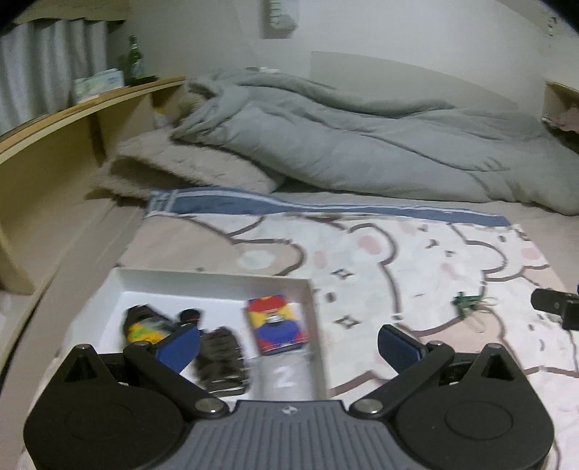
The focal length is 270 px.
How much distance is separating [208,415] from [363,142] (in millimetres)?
797

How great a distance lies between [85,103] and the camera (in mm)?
425

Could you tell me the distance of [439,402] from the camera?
54 mm

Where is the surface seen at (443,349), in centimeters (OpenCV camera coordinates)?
(5.6, 3.1, 8.4)

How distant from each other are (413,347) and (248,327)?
0.989 ft

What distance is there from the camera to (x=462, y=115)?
33.20 inches

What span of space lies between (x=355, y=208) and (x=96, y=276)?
0.601 meters

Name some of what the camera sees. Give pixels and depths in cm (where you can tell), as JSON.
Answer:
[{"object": "yellow headlamp", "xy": [145, 331], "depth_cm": 28.5}, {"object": "tissue box", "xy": [100, 83], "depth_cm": 56.6}, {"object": "colourful card box", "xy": [277, 327], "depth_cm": 35.9}, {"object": "white tray", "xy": [217, 280], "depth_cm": 39.5}, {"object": "green bottle", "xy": [135, 60], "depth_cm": 76.5}, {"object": "wooden shelf", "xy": [54, 145]}]

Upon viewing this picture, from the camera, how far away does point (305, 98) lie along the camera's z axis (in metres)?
0.765

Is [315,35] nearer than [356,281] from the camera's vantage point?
No

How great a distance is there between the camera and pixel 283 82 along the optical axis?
2.524 feet

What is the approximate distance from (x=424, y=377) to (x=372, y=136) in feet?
2.670

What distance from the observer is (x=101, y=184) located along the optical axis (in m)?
0.585

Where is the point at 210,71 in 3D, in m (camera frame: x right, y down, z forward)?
(-0.350, -0.862, 0.944)

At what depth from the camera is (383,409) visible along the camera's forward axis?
58mm

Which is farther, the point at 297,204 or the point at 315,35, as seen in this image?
the point at 315,35

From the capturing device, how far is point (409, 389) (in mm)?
64
